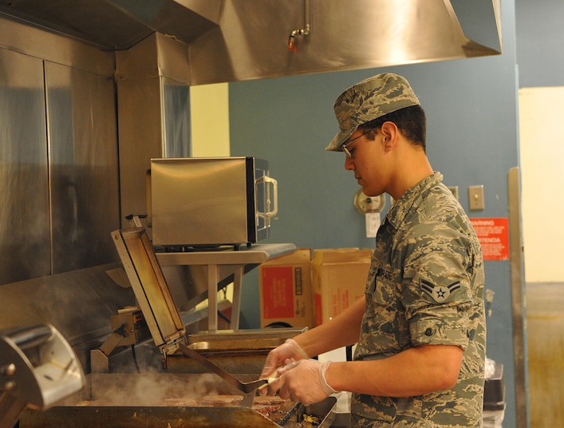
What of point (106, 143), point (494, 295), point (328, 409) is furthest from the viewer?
point (494, 295)

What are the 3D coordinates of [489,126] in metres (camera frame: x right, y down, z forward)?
(1.13, -0.48, 3.78)

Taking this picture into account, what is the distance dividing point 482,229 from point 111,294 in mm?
2125

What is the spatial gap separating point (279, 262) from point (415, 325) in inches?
90.6

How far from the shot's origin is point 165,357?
2236mm

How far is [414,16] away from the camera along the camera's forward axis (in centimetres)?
310

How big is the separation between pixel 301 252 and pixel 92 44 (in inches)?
65.7

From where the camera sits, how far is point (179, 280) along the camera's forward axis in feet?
8.89

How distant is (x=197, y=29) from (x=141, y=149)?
605mm

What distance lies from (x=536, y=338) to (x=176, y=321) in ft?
9.89

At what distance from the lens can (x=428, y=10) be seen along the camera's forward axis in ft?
10.2

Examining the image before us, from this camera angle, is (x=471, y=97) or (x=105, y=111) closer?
(x=105, y=111)

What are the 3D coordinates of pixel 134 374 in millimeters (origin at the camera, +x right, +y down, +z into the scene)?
(-476, 518, 2228)

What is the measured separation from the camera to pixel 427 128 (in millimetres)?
3841

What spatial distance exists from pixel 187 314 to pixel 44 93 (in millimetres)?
1133

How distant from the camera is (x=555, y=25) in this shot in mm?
4448

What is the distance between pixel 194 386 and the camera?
7.35ft

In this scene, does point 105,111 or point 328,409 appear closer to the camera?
point 328,409

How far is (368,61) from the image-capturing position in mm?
3086

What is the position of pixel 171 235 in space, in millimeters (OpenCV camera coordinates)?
(-400, 76, 2493)

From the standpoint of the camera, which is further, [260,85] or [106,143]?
[260,85]

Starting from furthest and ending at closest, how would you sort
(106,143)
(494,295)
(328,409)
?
1. (494,295)
2. (106,143)
3. (328,409)

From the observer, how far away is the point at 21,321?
2.04 meters
